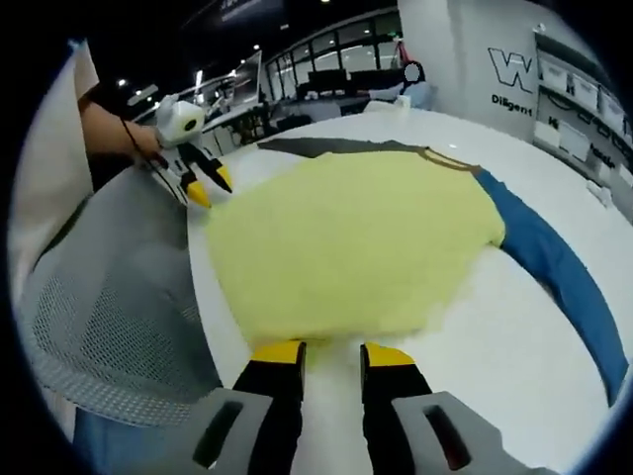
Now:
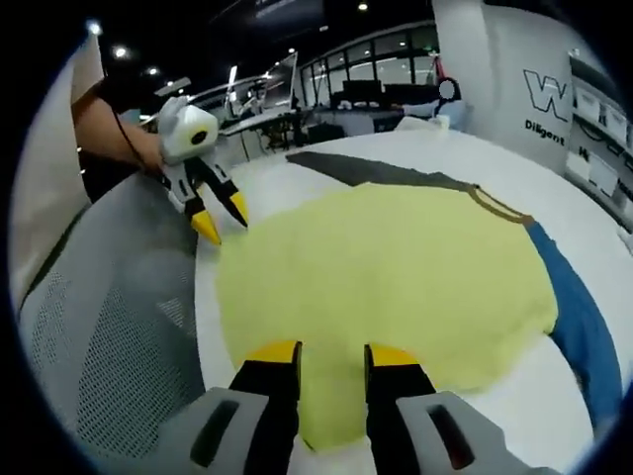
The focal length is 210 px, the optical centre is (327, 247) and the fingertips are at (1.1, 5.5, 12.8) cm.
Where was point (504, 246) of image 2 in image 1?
[453, 190]
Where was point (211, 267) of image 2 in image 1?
[201, 230]
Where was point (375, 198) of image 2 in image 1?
[335, 164]
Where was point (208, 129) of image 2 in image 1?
[197, 118]
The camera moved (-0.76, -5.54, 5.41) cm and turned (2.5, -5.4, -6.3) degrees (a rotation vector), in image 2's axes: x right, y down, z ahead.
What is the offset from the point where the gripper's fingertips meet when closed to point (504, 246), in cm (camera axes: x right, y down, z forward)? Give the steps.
In image 1: (453, 190)
Lens distortion: too large to triangulate
Depth ≈ 18.8 cm
Right of the camera ≈ 21.5 cm
Down from the camera ≈ 0.0 cm
Offset = (right, down, depth) - fingertips = (21.5, 0.0, 18.8) - (1.1, 5.5, 12.8) = (20.4, -5.5, 6.0) cm
Would the fingertips close on that exact spot? no
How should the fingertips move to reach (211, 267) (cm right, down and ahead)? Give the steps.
In image 1: (201, 230)
Lens distortion: too large to triangulate
Depth ≈ 23.1 cm
Right of the camera ≈ -14.5 cm
Down from the camera ≈ 2.6 cm
Offset = (right, down, depth) - fingertips = (-14.5, 2.6, 23.1) - (1.1, 5.5, 12.8) = (-15.6, -2.9, 10.3) cm
Would the fingertips close on that exact spot? no
